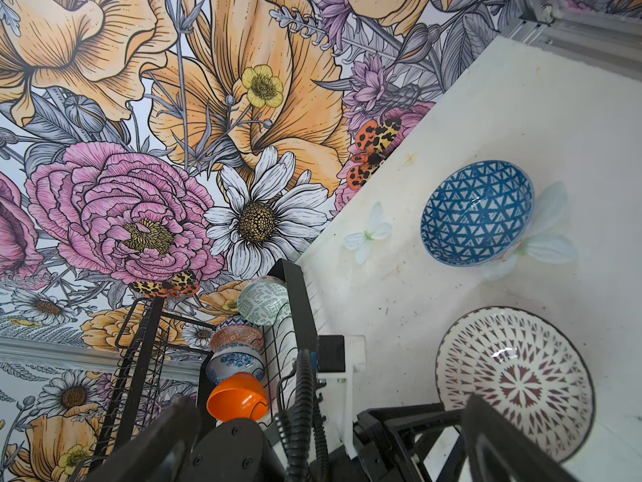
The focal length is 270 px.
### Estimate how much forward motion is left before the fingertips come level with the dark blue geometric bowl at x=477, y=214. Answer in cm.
Moving straight along its axis, the tool tip reaches the level of the dark blue geometric bowl at x=477, y=214 after 26.2cm.

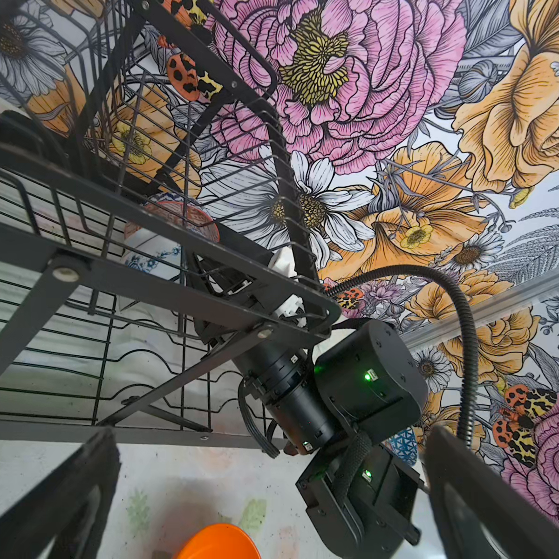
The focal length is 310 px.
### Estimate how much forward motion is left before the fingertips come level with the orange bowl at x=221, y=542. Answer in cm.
Moving straight along its axis, the tool tip reaches the level of the orange bowl at x=221, y=542 after 9.1cm.

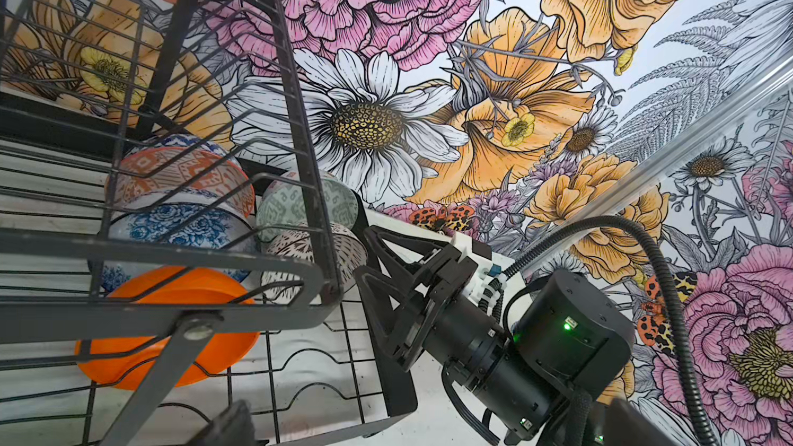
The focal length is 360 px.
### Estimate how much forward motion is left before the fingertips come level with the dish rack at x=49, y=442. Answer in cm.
Moving straight along its axis, the tool tip reaches the level of the dish rack at x=49, y=442 after 8.3cm.

